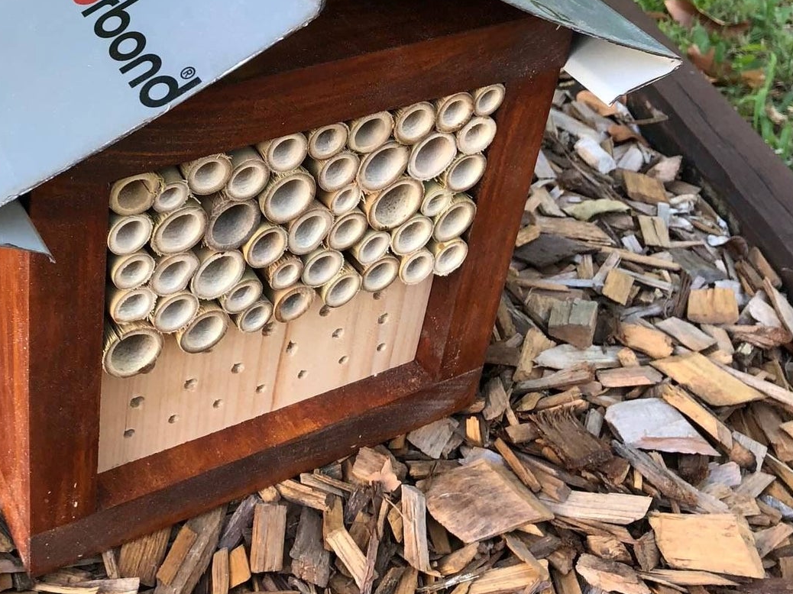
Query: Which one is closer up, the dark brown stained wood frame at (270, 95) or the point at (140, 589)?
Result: dark brown stained wood frame at (270, 95)
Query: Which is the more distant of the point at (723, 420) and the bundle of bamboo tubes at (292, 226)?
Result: point at (723, 420)
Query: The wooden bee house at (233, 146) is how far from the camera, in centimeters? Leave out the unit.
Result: 61.2
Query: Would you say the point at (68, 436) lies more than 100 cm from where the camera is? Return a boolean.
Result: false
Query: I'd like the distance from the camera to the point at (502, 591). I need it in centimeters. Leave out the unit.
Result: 72.8
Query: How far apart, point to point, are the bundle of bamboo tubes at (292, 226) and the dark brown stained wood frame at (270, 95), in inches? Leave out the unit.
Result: 2.8
